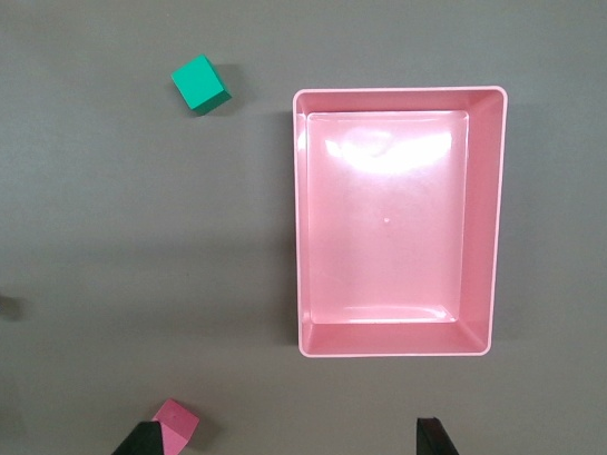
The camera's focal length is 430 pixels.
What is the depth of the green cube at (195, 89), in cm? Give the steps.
Actual size: about 5.3 cm
Edges: (183, 97), (219, 75)
Size in pixels = sqrt((219 - 183)^2 + (97 - 75)^2) = 42 px
Depth = focal length * actual size / size in pixels = 430 * 5.3 / 42 = 54.3 cm
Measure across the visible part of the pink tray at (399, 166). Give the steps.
Actual size: about 32.4 cm
Edges: (399, 89), (404, 355)
Size in pixels = sqrt((404 - 399)^2 + (355 - 89)^2) = 266 px
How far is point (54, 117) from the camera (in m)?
0.585
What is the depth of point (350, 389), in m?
0.663
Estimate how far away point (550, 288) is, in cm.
62.2
